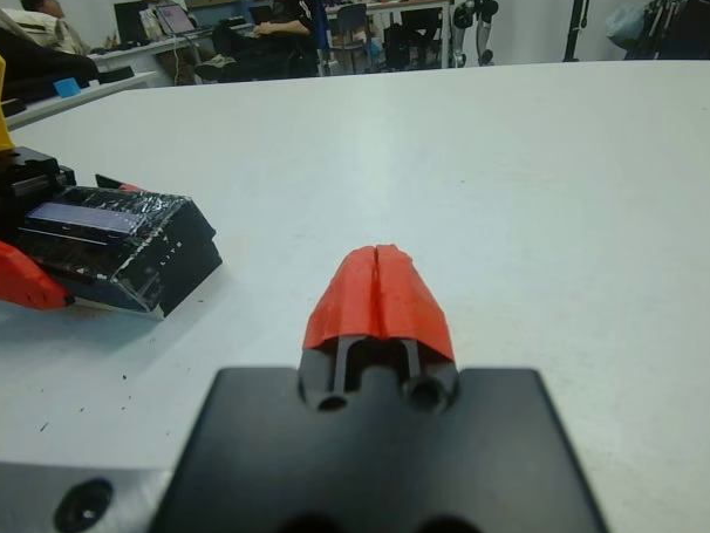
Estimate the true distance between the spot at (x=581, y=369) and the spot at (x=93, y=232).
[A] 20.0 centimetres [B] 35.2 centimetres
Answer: [A]
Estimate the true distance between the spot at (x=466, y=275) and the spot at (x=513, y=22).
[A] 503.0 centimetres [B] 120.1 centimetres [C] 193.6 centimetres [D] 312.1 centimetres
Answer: [D]
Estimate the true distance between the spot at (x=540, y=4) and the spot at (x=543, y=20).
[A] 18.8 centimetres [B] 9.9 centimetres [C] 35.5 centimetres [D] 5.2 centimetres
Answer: [B]
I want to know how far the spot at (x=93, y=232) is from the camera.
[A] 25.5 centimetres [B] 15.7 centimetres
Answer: [B]
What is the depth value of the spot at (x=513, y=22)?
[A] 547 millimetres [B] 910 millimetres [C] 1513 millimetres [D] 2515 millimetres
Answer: [D]
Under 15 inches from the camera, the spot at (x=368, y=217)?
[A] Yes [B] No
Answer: [A]
